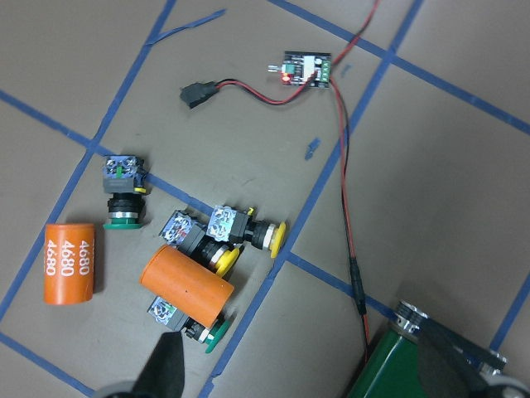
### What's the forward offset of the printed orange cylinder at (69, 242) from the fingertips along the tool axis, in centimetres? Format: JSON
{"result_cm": 22.2}

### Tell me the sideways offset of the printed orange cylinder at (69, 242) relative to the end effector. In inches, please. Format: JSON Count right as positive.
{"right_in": -8.3}

